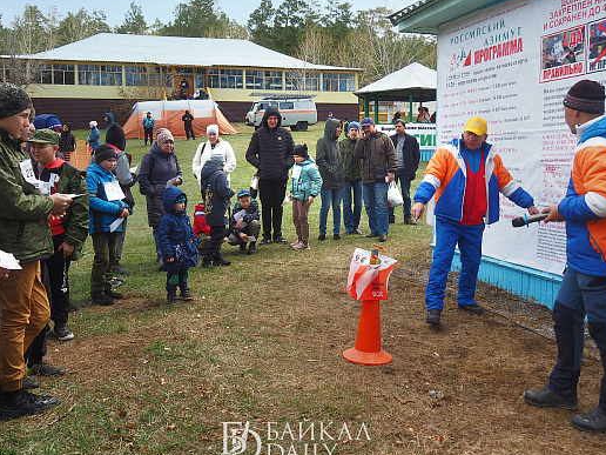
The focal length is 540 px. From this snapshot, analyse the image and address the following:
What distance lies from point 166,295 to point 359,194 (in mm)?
5292

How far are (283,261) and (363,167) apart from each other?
113 inches

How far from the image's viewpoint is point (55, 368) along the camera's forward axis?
171 inches

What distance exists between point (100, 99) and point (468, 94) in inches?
1477

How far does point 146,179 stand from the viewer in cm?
769

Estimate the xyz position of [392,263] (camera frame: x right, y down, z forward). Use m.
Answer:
(0.79, 0.32, 4.76)

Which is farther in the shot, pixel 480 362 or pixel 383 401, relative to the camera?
pixel 480 362

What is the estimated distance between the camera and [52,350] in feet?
16.1

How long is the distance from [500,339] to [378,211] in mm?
5029

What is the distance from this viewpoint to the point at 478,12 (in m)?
7.06

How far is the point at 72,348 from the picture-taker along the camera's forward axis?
16.3 feet

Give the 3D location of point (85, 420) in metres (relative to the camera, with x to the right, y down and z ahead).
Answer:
(-1.47, 1.30, 3.64)

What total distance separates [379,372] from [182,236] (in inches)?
110

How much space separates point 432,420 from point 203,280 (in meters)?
4.33

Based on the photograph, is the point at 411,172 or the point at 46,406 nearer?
the point at 46,406

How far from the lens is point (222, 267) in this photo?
8166 millimetres

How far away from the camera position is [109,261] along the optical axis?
6.35m

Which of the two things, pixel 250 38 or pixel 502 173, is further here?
pixel 250 38

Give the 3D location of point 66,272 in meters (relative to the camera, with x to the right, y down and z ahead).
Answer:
(-2.24, 0.42, 5.08)

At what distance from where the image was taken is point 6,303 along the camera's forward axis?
3515 mm

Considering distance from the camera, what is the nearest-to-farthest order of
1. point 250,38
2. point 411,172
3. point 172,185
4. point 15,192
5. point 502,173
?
point 15,192
point 502,173
point 172,185
point 411,172
point 250,38

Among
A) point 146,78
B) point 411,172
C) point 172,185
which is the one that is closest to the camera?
point 172,185

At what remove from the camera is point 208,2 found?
7476 centimetres
